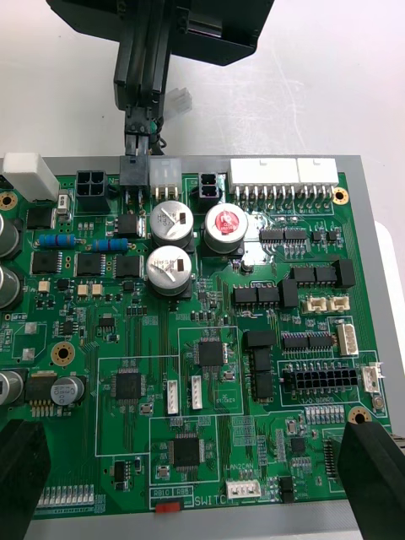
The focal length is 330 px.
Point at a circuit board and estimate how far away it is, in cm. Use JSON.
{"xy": [141, 349], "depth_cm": 13.5}
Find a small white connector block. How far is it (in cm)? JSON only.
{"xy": [29, 175], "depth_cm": 12.7}
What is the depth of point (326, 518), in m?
0.122
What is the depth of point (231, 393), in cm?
13.2
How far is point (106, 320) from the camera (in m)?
0.136
